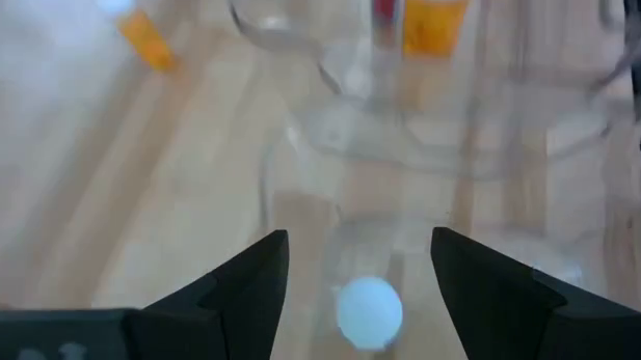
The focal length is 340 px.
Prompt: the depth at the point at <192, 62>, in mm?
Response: 292 mm.

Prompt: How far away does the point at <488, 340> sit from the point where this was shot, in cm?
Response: 7.3 cm.

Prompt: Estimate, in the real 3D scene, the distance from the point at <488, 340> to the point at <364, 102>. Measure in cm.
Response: 20.2 cm.

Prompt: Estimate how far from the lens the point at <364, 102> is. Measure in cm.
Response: 25.2 cm.

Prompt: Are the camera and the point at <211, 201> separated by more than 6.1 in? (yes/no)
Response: Yes.

